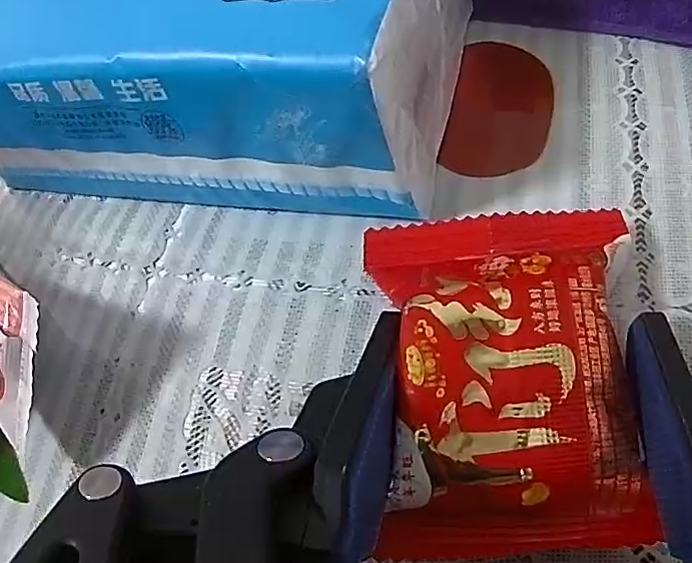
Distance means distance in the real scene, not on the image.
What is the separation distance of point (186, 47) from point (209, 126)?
0.02 meters

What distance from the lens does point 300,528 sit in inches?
2.96

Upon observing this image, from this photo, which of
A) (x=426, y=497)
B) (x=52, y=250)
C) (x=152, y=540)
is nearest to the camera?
(x=152, y=540)

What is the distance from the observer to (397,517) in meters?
0.10

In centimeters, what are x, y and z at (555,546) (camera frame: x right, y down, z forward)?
(3.2, 4.7, 9.5)

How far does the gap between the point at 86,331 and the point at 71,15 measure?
0.265ft

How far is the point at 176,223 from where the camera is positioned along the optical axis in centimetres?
17.1

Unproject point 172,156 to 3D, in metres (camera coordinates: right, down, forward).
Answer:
(-0.044, -0.029, 0.148)

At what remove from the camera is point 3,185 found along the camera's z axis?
205 millimetres

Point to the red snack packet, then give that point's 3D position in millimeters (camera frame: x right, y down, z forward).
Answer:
[512,393], at (26, 19, 98)

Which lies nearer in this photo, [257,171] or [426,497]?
[426,497]

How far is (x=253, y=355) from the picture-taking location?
5.64 inches

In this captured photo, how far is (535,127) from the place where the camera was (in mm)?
155

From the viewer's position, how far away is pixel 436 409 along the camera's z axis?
100 mm

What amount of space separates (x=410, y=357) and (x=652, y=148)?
0.09 meters

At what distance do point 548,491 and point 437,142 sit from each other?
0.09 m

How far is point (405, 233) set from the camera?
4.97 inches
